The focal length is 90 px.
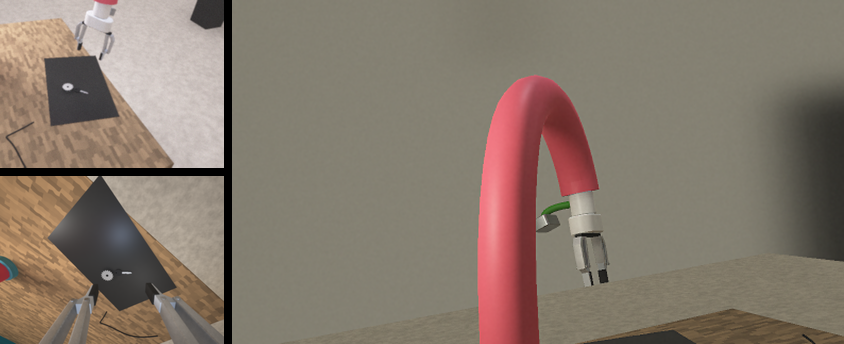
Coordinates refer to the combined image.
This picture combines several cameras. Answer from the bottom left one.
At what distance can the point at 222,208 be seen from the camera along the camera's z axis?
816 millimetres

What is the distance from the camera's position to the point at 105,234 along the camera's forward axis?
229 millimetres

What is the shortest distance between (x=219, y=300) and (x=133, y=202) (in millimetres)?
943

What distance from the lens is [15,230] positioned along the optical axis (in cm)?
26.3

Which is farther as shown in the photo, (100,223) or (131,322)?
(131,322)

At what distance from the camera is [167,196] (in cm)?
84.0

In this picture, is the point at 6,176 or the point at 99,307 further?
the point at 99,307

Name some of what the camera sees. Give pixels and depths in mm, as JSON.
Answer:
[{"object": "key", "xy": [120, 272], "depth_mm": 264}, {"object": "gear", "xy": [108, 273], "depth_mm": 264}]

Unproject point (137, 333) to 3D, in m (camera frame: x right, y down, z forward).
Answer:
(0.107, 0.311, 0.376)

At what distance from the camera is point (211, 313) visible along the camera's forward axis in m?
0.281

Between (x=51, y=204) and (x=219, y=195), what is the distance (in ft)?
4.264

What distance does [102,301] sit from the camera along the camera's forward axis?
0.329 meters

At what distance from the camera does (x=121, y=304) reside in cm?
32.0

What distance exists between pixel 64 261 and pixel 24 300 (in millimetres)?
317

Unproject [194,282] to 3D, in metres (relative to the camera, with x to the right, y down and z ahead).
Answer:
(0.229, 0.061, 0.247)

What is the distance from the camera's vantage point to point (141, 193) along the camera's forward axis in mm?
855

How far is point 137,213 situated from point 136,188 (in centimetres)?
21.3

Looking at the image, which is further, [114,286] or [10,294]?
[10,294]
